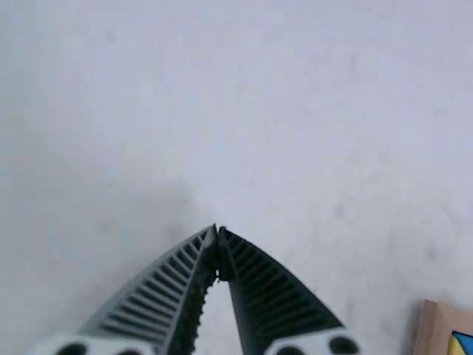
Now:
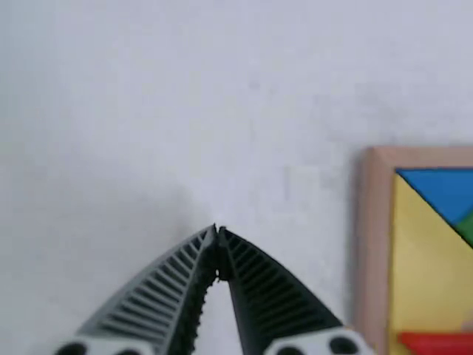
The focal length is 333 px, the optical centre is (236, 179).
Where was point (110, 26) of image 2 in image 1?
[227, 124]
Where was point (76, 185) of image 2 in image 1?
[148, 258]
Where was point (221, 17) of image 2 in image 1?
[323, 146]
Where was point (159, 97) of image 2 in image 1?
[251, 198]
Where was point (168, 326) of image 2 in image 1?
on the gripper
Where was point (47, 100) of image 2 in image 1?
[149, 170]
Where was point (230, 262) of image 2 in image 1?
on the gripper
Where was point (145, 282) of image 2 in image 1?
on the gripper
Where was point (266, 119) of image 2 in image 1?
[341, 246]
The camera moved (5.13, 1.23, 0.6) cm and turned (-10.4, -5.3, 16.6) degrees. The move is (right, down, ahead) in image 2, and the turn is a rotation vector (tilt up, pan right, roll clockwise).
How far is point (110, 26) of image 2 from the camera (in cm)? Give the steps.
Same point in image 1: (227, 124)
Lens distortion: small
With the camera's turn undone = (227, 124) rotated by (10.4, 5.3, -16.6) degrees = (233, 61)
Shift in x = 233 - 110 = 123 px
Pixels from centre = 233 - 236 = -3 px
Depth = (focal length * move right - pixels from centre * move ahead) / shift = (333 * 5.13 - (-3) * 0.6) / 123 = (1708.29 - (-1.8)) / 123 = 1710.09 / 123 = 13.9 cm
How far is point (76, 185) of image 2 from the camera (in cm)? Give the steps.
Same point in image 1: (148, 258)
Lens distortion: small
With the camera's turn undone = (148, 258) rotated by (10.4, 5.3, -16.6) degrees = (198, 212)
Shift in x = 198 - 76 = 122 px
Pixels from centre = 198 - 236 = -38 px
Depth = (focal length * move right - pixels from centre * move ahead) / shift = (333 * 5.13 - (-38) * 0.6) / 122 = (1708.29 - (-22.8)) / 122 = 1731.09 / 122 = 14.2 cm
